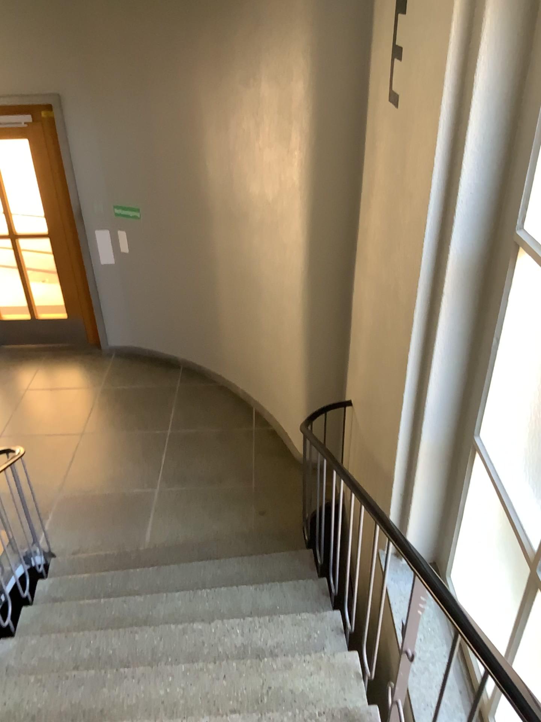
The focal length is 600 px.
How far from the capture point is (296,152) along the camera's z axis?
12.0ft

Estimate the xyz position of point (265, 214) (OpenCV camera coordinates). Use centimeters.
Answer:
(-3, -97, 422)

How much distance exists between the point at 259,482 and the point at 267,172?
225 cm

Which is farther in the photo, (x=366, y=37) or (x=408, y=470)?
(x=366, y=37)

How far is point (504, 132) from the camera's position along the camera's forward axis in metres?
1.90

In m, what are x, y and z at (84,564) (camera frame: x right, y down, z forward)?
(-1.11, 1.26, 3.62)

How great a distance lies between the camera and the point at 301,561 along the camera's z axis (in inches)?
141

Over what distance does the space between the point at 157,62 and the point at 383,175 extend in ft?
8.25

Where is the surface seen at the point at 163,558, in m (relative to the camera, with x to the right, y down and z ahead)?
(-0.64, 1.25, 3.66)

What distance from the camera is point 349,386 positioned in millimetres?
3586

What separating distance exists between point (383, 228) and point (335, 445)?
1545 mm

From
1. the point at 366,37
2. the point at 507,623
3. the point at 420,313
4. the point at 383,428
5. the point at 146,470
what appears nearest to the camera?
the point at 507,623

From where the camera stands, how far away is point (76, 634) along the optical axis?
9.26 feet

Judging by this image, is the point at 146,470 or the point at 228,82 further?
the point at 146,470

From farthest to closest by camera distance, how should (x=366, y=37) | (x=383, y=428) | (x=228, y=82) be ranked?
(x=228, y=82)
(x=383, y=428)
(x=366, y=37)

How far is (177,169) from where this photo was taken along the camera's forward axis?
4973mm

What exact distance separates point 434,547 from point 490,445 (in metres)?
0.73

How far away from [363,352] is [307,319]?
0.70 m

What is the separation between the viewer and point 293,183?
378 centimetres

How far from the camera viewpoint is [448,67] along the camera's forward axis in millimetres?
1893

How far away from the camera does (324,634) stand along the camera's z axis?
2738 millimetres

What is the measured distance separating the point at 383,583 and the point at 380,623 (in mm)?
144

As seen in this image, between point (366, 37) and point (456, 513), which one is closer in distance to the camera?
point (456, 513)
